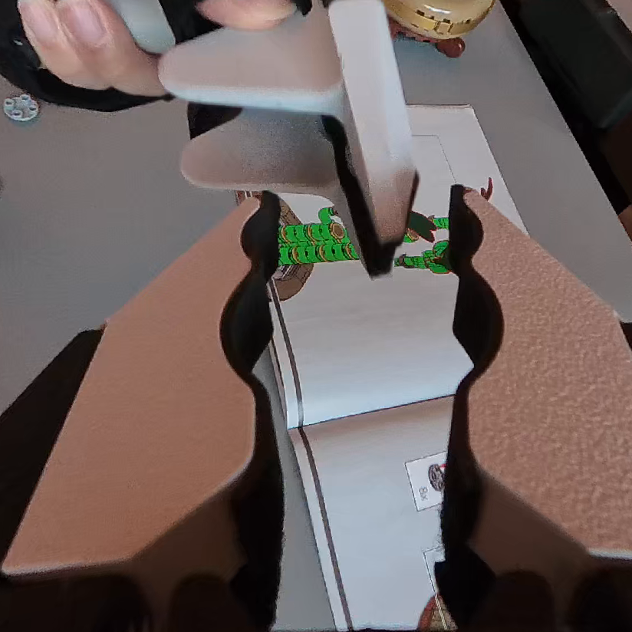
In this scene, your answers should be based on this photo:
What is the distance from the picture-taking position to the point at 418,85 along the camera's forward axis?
1.338 feet

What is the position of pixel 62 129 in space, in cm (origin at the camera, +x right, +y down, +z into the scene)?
(-12.9, -9.9, 32.4)

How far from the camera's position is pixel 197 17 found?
0.538 feet

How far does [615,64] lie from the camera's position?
15.94 inches

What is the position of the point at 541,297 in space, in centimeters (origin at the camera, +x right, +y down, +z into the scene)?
(3.7, -0.4, 9.7)

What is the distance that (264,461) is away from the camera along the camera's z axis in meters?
0.076

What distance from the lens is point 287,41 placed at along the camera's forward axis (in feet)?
0.521

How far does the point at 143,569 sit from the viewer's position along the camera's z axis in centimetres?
6.8

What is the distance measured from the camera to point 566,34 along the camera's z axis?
0.433 metres

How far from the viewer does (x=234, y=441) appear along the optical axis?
7.9 centimetres

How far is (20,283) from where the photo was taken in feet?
0.937
